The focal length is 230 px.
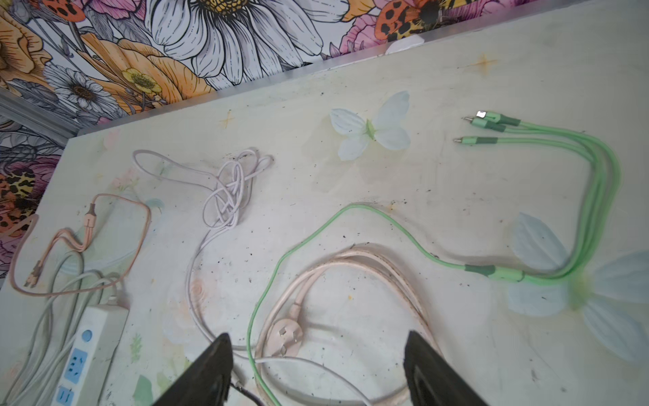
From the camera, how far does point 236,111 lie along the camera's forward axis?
1.292 feet

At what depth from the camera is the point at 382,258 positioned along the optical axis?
22.7 centimetres

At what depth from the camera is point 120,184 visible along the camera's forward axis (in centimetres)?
44.6

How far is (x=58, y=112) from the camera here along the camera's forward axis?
57.4cm

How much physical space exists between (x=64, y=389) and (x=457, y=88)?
2.010 ft

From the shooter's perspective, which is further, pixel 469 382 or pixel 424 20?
pixel 424 20

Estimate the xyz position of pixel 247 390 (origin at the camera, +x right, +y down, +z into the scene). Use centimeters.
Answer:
(-7.6, 17.7, 24.5)

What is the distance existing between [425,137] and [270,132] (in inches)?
8.66

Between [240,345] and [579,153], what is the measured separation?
38.9cm

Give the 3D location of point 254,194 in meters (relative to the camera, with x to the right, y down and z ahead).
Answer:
(-0.092, -0.026, 0.325)

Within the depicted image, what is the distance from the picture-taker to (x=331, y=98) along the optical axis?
331mm

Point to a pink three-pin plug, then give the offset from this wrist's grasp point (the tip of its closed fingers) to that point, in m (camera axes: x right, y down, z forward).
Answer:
(286, 336), offset (-0.031, 0.062, 0.131)

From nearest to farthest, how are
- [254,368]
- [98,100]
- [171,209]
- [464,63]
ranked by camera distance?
[254,368] < [464,63] < [171,209] < [98,100]

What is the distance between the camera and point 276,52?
382mm

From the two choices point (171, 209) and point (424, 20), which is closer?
point (424, 20)

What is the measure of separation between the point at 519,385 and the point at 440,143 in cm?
21.6

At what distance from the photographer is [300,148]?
1.057 feet

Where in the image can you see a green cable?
(358, 206)

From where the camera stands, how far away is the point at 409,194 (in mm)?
251
